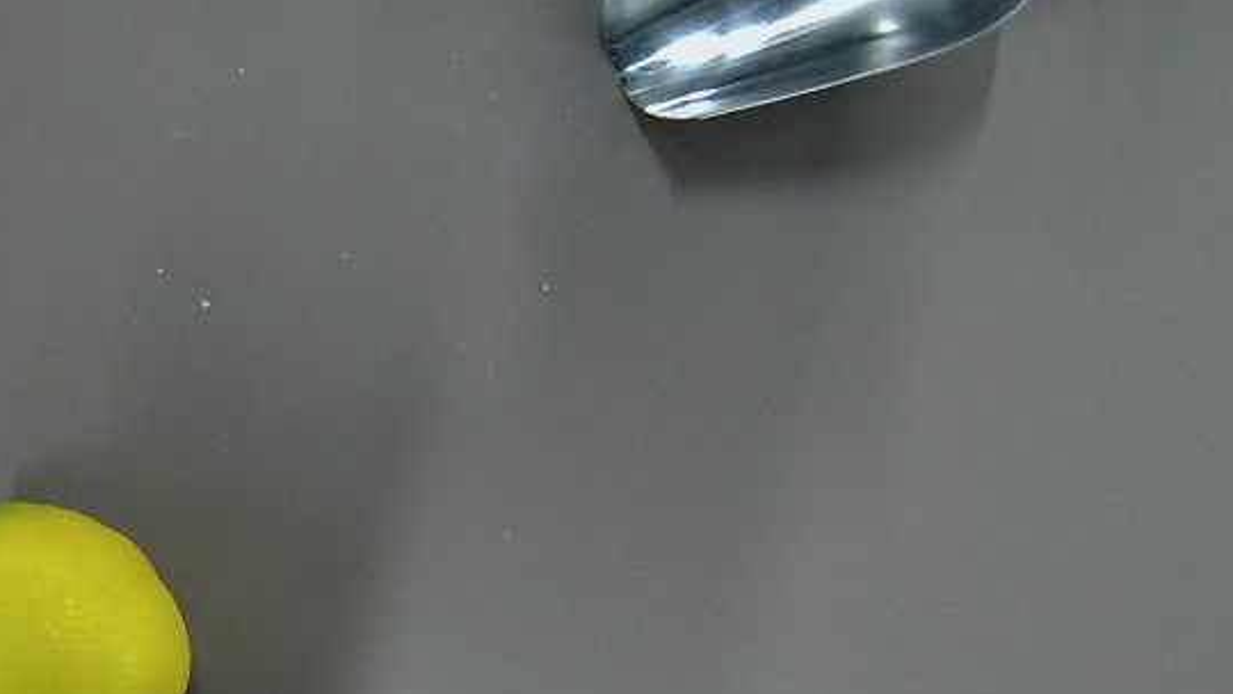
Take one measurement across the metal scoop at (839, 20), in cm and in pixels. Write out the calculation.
Real size ≈ 12.9 cm
Edges: (603, 20), (1005, 20)
Apparent size = 1005 - 603 = 402 px
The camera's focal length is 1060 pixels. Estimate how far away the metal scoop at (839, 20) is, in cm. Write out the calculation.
Depth = focal length * real size / apparent size = 1060 * 12.9 / 402 = 34.0 cm
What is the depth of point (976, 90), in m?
0.372
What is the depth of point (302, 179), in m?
0.374
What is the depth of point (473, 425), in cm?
37.1
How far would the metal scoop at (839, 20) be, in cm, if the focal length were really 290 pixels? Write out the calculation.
Depth = focal length * real size / apparent size = 290 * 12.9 / 402 = 9.3 cm
